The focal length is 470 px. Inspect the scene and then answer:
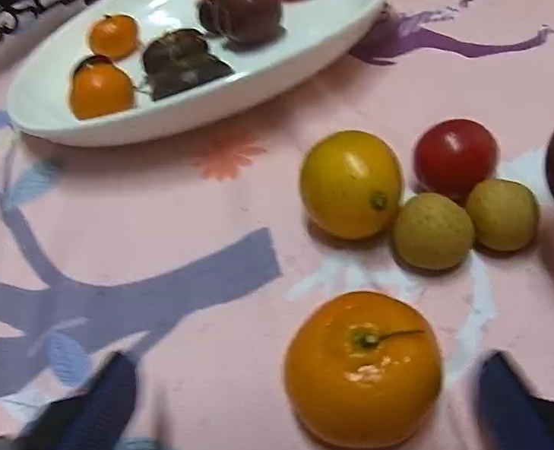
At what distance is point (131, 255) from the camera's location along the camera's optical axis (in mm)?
182

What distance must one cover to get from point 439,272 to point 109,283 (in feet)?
0.404

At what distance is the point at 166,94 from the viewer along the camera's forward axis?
0.673 feet

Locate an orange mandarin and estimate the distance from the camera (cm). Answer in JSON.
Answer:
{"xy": [361, 369], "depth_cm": 9.7}

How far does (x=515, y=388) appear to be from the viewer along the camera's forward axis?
9.0 centimetres

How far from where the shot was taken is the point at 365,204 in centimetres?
14.1

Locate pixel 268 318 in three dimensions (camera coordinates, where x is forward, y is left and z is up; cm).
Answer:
(15.0, 0.3, -3.0)

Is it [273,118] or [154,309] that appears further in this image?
[273,118]

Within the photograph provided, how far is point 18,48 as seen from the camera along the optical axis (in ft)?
1.287

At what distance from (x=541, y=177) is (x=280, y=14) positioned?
0.565ft

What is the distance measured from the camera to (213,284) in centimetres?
16.4

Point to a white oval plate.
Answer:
(352, 7)

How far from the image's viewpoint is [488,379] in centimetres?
10.5

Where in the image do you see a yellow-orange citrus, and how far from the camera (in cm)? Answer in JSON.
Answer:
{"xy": [352, 183], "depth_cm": 14.2}

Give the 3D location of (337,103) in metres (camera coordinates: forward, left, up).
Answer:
(0.217, -0.029, 0.058)

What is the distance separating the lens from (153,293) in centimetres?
16.7

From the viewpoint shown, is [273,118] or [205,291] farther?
[273,118]

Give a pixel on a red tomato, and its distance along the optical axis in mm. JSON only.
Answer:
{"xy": [456, 159], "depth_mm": 152}

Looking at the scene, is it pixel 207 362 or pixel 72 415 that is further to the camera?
pixel 207 362

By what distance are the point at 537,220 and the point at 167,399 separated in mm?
135

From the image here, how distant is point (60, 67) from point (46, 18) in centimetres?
14.2
